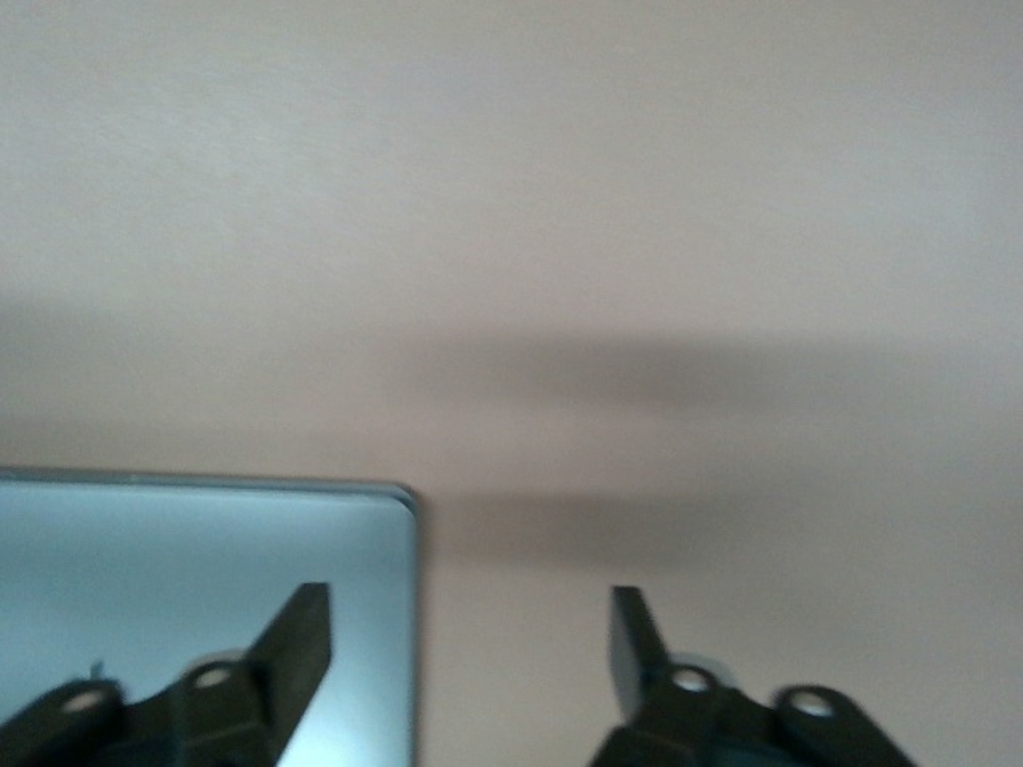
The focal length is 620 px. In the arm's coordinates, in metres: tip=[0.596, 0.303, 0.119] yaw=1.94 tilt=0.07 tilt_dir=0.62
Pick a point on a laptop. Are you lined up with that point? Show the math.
Laptop: at (194, 593)
Spot straight below the gripper: (484, 467)
Offset right in the image ≈ -0.137 m
Offset up in the image ≈ -0.057 m
Image right, in the arm's axes = (cos(yaw), sin(yaw)) = (cos(1.94), sin(1.94)) = (-0.361, 0.933)
Image up, in the arm's axes = (-sin(yaw), cos(yaw)) = (-0.933, -0.361)
Move = offset right * image right + offset up * image up = -0.137 * (-0.361, 0.933) + (-0.057) * (-0.933, -0.361) = (0.103, -0.107) m
Goal = tip + move = (0.596, 0.303) + (0.103, -0.107) = (0.699, 0.196) m
Distance to move = sqrt(0.103^2 + (-0.107)^2) = 0.149 m
Lined up (within 0.02 m)? 0.149 >= 0.02, so no
